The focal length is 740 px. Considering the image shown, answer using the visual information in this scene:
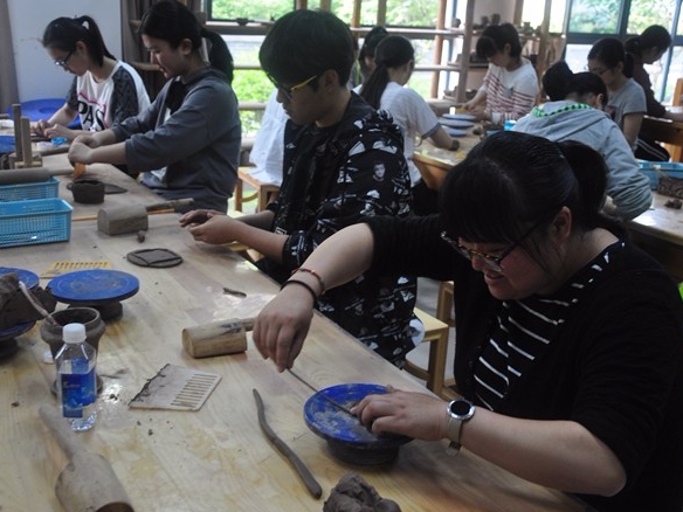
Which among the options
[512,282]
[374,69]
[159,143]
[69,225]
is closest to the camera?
[512,282]

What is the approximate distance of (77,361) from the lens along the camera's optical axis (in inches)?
53.2

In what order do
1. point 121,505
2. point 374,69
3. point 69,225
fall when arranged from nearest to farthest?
point 121,505
point 69,225
point 374,69

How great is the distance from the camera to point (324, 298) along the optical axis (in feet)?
6.71

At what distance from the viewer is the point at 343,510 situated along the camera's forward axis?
1.04 meters

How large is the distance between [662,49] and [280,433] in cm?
609

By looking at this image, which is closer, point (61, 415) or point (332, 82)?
point (61, 415)

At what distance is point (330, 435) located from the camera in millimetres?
1228

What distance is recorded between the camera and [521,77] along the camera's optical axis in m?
6.10

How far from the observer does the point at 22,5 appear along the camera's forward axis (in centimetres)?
552

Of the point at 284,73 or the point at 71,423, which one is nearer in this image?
the point at 71,423

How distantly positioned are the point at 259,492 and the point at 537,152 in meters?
0.72

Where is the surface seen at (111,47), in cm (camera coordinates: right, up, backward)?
(-186, 168, -595)

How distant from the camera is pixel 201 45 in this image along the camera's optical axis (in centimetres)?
306

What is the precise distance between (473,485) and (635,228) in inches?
90.0

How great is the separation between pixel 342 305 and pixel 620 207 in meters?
1.62

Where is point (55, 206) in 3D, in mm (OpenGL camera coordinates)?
(-897, 156, -2308)

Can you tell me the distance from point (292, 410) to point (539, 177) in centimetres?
63

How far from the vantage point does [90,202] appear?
9.07 feet

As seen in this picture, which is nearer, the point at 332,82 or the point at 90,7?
the point at 332,82

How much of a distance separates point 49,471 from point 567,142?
1073mm

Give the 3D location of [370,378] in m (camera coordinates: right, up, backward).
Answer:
(0.06, -0.25, -1.53)

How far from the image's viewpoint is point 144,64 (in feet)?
19.6
